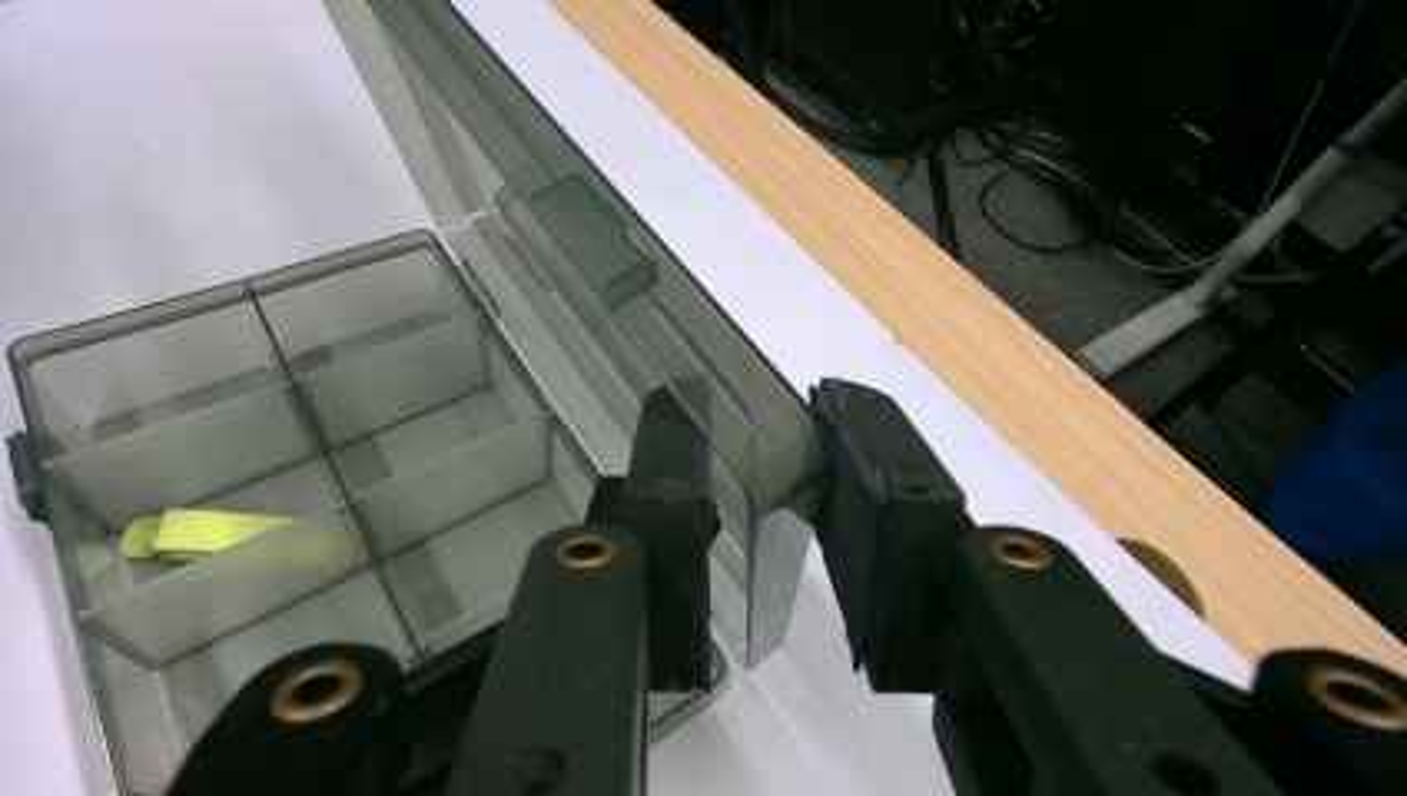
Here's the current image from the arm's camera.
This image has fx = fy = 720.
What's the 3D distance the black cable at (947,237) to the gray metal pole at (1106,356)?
39 cm.
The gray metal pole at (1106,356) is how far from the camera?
134 cm.
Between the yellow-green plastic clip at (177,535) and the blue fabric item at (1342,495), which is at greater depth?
The blue fabric item.
